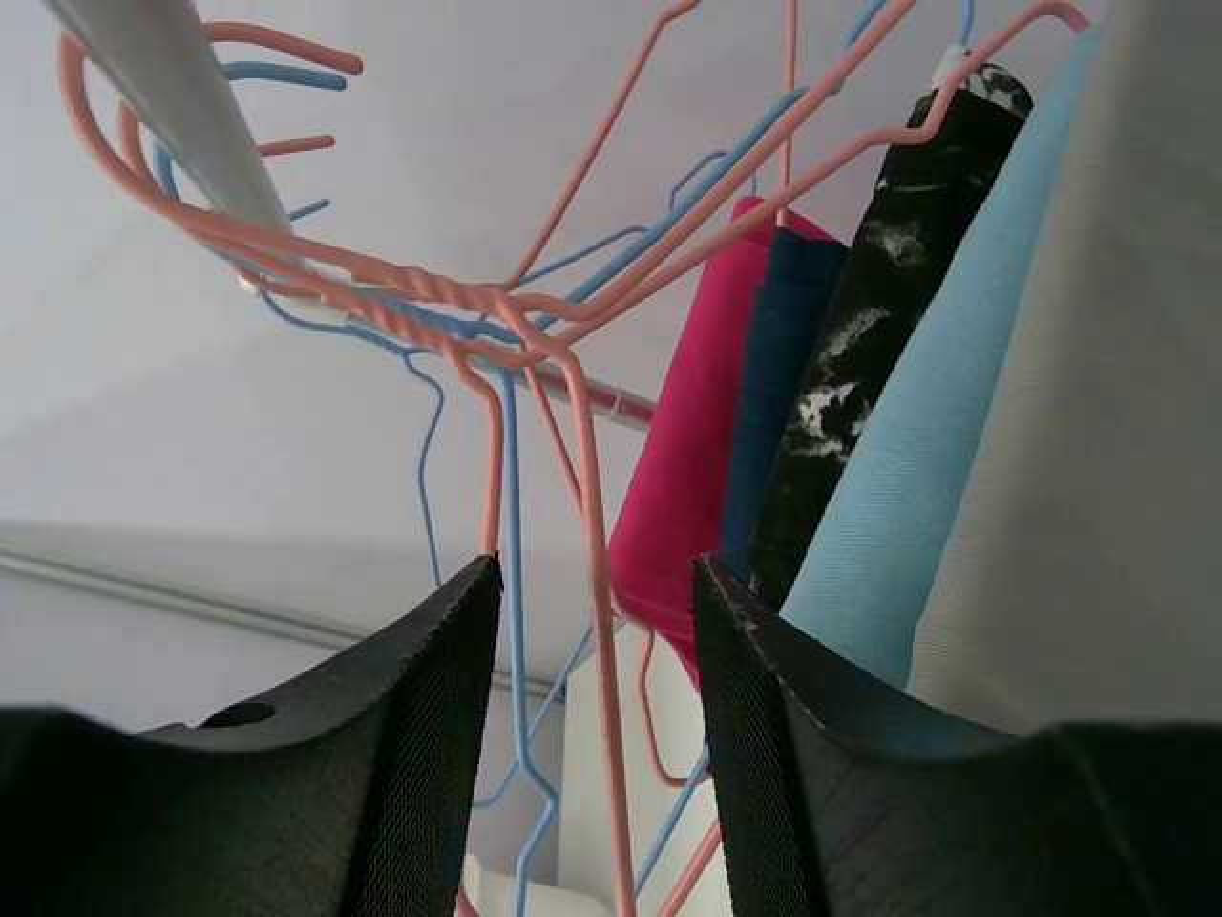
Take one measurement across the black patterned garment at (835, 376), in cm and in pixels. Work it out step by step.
Real size: about 19.6 cm
Opposite edges: (750, 546), (992, 65)
Size in the image = sqrt((992 - 750)^2 + (546 - 65)^2) = 538 px
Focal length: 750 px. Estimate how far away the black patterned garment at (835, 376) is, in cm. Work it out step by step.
Depth = focal length * real size / size in the image = 750 * 19.6 / 538 = 27.3 cm
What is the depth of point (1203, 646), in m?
0.185
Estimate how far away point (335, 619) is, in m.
1.022
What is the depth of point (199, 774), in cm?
4.3
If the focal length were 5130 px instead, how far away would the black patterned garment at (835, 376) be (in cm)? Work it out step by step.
Depth = focal length * real size / size in the image = 5130 * 19.6 / 538 = 186.9 cm
